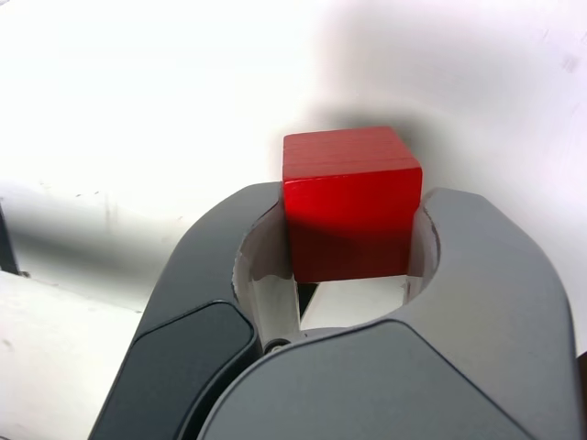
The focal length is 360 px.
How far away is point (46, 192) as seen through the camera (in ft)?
0.90

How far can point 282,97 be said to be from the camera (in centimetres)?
20.7

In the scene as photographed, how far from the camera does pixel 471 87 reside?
0.621ft

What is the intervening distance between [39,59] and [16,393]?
1.663ft

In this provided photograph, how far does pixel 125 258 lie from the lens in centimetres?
30.6

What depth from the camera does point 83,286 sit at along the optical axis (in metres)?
0.34

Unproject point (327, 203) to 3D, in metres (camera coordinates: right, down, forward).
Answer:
(0.011, -0.005, 0.103)

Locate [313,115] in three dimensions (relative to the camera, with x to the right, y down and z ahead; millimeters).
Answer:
(13, -62, 211)

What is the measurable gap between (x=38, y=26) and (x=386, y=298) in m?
0.30

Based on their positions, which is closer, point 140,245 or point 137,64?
point 137,64

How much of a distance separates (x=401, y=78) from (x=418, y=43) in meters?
0.02

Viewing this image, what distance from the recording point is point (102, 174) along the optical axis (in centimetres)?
25.7

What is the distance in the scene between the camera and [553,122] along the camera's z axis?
7.62 inches

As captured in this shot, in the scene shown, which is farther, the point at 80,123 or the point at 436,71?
the point at 80,123

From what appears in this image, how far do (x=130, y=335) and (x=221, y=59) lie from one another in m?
0.30

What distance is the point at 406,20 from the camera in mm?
176

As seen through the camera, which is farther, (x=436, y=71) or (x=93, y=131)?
(x=93, y=131)

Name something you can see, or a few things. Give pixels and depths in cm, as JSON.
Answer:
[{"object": "red cube", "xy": [351, 203], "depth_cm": 10.3}]
